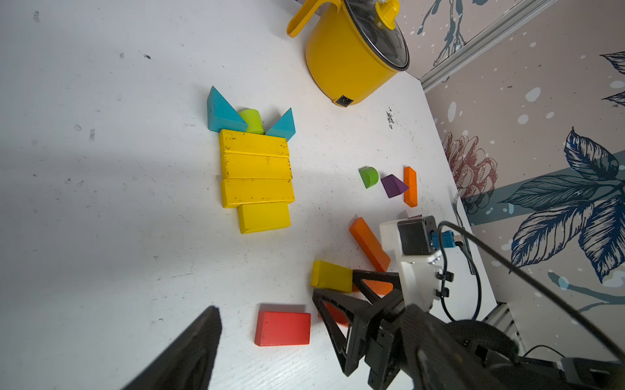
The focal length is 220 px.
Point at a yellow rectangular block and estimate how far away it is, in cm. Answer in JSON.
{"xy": [239, 142], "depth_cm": 27.1}
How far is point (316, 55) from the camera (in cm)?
39.3
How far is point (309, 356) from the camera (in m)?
0.257
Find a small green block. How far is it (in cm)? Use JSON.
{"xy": [369, 175], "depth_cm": 40.9}
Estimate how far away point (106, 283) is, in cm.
17.9
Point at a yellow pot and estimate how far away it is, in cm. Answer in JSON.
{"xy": [356, 50], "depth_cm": 34.5}
